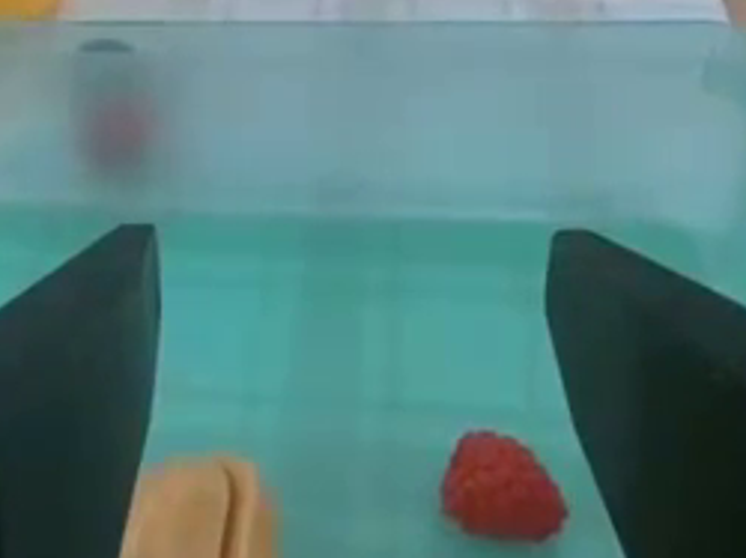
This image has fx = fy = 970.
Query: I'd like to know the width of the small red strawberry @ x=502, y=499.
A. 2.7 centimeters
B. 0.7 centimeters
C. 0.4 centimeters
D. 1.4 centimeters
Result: A.
